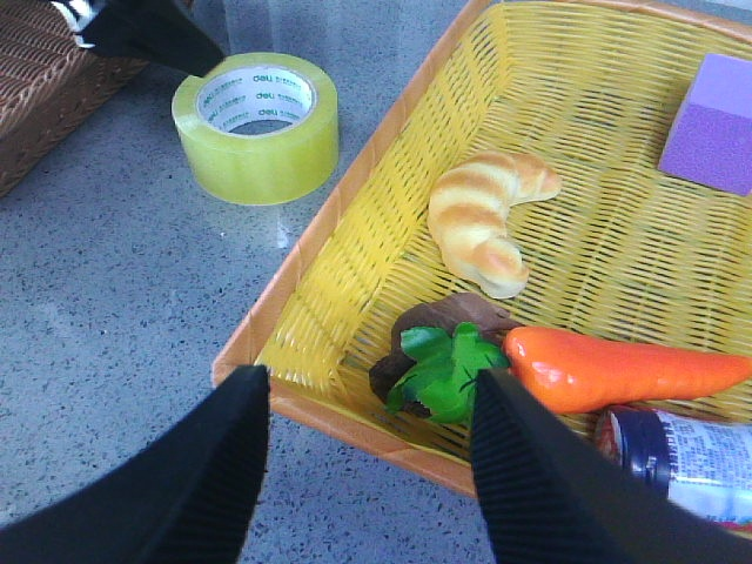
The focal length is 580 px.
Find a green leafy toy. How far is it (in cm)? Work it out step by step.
Pixel: (441, 370)
Edges: (438, 423), (461, 324)
Size in the image = sqrt((461 - 438)^2 + (423 - 324)^2) = 102 px
Physical size: about 4.6 cm
Depth = focal length * physical size / size in the image = 580 * 4.6 / 102 = 26.2 cm
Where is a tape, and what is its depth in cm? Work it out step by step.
Pixel: (253, 154)
Edges: (176, 128), (337, 128)
Size in the image = 337 - 176 = 161 px
Physical size: about 10.5 cm
Depth = focal length * physical size / size in the image = 580 * 10.5 / 161 = 37.8 cm
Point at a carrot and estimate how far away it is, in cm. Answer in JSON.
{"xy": [611, 368], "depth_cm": 27.2}
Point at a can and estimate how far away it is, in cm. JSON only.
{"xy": [682, 460], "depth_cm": 23.9}
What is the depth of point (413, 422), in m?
0.283
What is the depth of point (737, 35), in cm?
41.4
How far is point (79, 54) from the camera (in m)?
0.401
